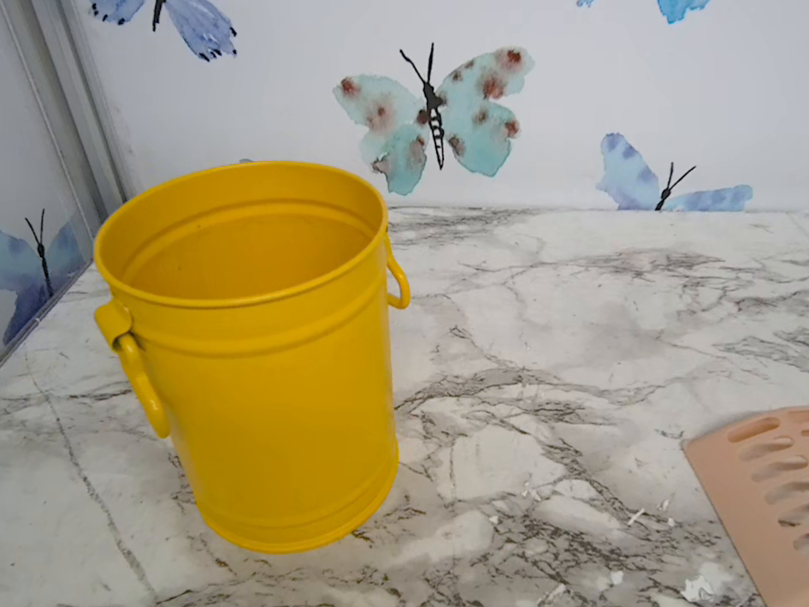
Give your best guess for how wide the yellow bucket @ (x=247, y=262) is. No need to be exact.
8 centimeters
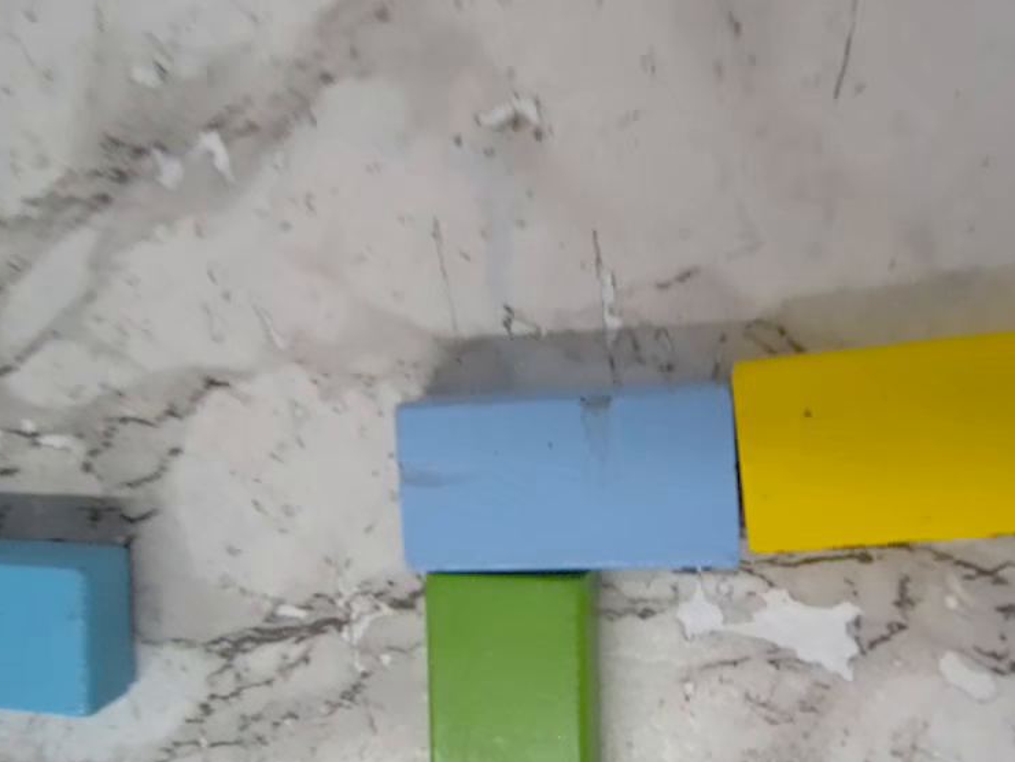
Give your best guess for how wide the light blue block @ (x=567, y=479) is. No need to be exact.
3 centimeters
